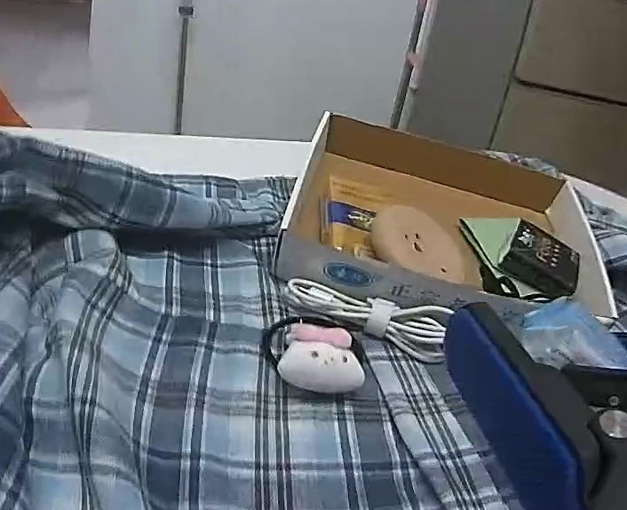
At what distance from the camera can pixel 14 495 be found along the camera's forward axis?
17.8 cm

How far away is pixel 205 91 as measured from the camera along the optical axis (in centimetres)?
144.3

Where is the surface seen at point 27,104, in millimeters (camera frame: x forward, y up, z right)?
(2059, 624, -1234)

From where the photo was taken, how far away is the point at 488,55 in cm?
119.4

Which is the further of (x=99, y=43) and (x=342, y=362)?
(x=99, y=43)

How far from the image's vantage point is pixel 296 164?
1.647 feet

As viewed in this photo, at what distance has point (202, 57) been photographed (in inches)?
54.35

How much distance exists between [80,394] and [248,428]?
84mm

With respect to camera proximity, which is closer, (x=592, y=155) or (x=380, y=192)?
(x=380, y=192)

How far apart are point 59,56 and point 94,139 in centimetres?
262.2

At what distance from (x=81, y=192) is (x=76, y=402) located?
142 millimetres

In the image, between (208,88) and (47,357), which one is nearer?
(47,357)

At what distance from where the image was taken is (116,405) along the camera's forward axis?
0.236 metres

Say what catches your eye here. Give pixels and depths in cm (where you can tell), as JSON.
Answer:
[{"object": "plaid shirt", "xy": [131, 482], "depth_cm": 19.8}, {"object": "pink bow", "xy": [320, 360], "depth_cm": 27.8}, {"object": "coiled white cable", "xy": [362, 309]}, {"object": "box", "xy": [433, 207]}]

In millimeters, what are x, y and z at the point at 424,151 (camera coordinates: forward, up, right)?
(480, 90, 102)

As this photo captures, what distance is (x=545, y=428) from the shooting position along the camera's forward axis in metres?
0.083

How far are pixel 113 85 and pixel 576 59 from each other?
120.0 cm

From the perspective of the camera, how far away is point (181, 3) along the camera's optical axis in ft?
4.164
